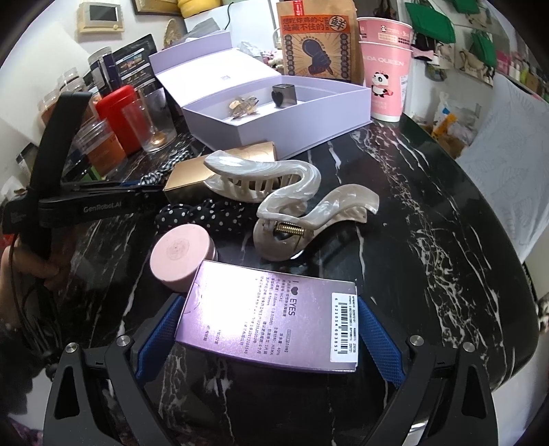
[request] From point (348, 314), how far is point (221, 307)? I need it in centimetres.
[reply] 6.4 cm
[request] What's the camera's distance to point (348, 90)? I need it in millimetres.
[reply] 262 mm
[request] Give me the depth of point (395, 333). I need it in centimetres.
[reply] 7.0 cm
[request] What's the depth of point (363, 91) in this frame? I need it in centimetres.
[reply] 22.2 cm
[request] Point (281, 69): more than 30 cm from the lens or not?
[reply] yes
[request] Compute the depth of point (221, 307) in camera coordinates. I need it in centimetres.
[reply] 10.0 cm
